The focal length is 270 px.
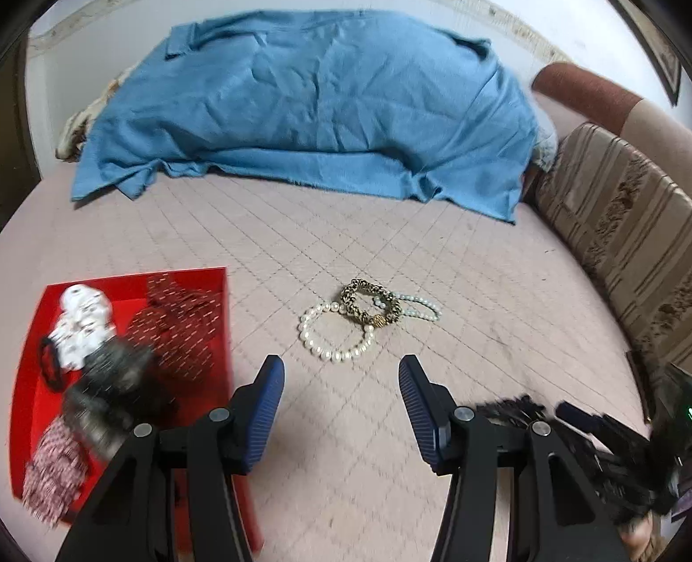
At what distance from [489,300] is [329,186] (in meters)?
0.306

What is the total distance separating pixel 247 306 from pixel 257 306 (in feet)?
0.034

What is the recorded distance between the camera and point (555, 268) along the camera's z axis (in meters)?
0.434

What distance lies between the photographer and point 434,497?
0.157 meters

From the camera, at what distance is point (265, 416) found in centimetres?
8.4

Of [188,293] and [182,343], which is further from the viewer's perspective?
[188,293]

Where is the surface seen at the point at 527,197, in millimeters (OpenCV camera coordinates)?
(532, -249, 643)

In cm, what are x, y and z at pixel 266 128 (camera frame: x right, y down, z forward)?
(-13.4, -26.3, 39.9)

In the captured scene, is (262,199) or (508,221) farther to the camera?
(508,221)

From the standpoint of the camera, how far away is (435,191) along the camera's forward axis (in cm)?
48.0

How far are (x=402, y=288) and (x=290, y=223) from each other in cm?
16.7

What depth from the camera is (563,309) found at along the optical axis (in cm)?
35.0

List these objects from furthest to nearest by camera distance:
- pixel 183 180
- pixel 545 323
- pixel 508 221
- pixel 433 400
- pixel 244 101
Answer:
pixel 508 221 → pixel 183 180 → pixel 244 101 → pixel 545 323 → pixel 433 400

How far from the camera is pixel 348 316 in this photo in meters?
0.272

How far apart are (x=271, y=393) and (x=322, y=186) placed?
1.288 feet

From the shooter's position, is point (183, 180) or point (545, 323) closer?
point (545, 323)

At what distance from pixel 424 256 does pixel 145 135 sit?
53.3 cm

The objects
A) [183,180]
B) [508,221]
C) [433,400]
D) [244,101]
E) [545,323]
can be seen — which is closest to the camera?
[433,400]

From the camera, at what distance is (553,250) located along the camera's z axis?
1.585 ft

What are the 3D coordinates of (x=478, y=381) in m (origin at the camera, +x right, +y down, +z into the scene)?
(0.138, 0.103, 0.243)

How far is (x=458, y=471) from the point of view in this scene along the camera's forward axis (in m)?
0.053

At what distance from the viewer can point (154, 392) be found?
0.138 m

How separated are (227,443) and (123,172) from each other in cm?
52.8
